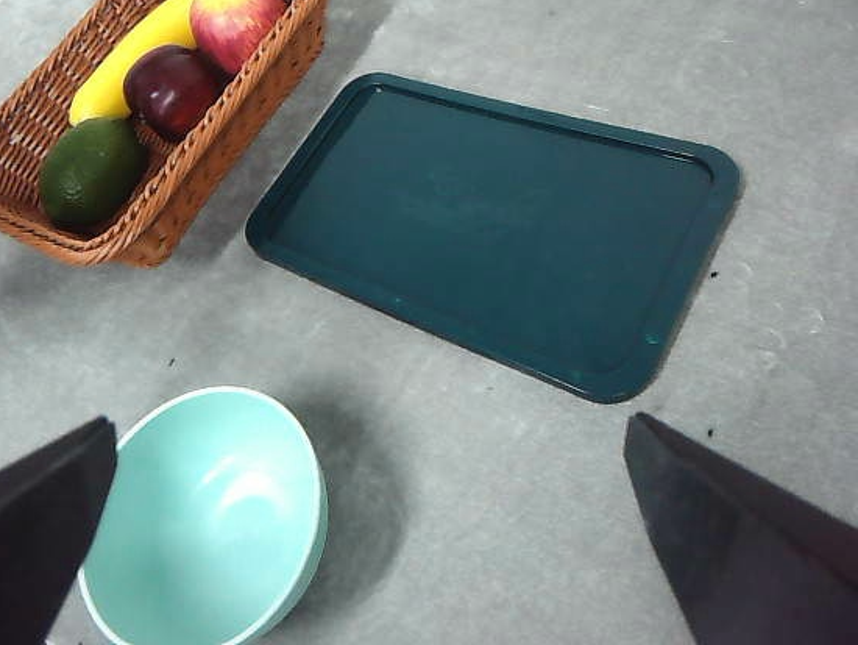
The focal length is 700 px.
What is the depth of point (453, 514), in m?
0.341
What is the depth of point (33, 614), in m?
0.099
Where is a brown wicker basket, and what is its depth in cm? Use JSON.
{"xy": [195, 131], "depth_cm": 44.5}
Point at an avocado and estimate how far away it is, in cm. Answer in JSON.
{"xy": [92, 171], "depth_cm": 47.0}
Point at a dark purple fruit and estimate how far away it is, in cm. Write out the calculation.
Pixel: (173, 86)
Edge pixels: (143, 121), (198, 53)
Span in pixels = sqrt((198 - 143)^2 + (121 - 53)^2) = 87 px
Physical span: about 6.1 cm
Depth = focal length * physical span / span in pixels = 700 * 6.1 / 87 = 49.1 cm
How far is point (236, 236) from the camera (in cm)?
47.8
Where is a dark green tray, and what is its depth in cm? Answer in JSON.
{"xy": [498, 231], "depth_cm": 41.3}
